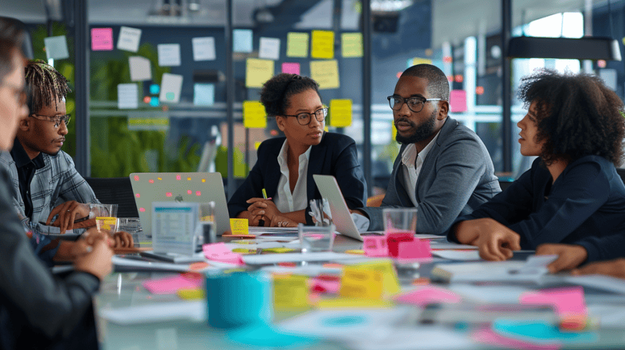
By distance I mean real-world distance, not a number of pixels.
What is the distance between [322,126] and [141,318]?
204 cm

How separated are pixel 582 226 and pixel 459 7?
157 inches

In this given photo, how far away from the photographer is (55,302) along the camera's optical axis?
912 millimetres

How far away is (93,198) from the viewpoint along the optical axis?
2.58 metres

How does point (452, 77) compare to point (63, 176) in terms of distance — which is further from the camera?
point (452, 77)

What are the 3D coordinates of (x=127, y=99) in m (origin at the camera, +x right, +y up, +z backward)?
(-1.52, 0.62, -4.91)

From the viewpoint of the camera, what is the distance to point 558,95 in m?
1.90

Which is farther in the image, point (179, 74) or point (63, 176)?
point (179, 74)

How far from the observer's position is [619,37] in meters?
5.49

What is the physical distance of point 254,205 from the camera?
255 centimetres

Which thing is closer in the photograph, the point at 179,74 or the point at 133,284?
the point at 133,284

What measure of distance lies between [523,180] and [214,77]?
3389 mm

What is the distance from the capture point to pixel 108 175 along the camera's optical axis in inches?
191

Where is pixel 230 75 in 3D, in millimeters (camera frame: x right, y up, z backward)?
(-681, 828, -5002)

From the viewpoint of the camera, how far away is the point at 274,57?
509 centimetres

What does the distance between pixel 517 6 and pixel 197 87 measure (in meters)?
2.94

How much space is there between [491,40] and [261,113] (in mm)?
2160

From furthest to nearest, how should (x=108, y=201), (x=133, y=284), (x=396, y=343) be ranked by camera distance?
(x=108, y=201)
(x=133, y=284)
(x=396, y=343)

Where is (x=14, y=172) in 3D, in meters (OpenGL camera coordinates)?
(-1.07, 0.01, -2.14)

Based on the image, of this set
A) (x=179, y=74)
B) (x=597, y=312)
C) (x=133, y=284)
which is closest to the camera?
(x=597, y=312)

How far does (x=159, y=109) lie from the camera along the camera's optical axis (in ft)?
16.3

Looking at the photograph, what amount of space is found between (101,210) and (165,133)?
3118 mm

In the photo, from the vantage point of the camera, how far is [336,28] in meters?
5.14
